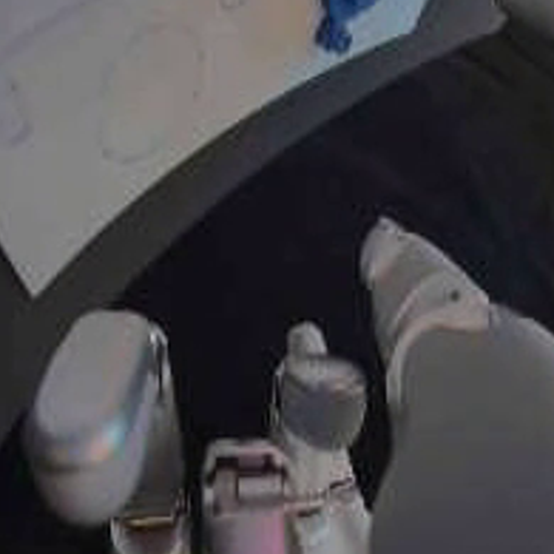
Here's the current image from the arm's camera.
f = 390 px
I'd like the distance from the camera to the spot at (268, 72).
The camera is separated from the spot at (268, 72) by 27.0 cm.
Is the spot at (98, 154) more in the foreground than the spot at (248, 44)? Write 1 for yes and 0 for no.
1
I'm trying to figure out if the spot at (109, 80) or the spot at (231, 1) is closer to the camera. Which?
Between the spot at (109, 80) and the spot at (231, 1), the one closer to the camera is the spot at (109, 80).
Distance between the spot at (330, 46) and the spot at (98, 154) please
The straight-line distance between the spot at (330, 46) and the spot at (98, 154) is 17.5 cm.
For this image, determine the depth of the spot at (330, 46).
Seen from the camera, the spot at (330, 46) lies at a depth of 28.1 cm.
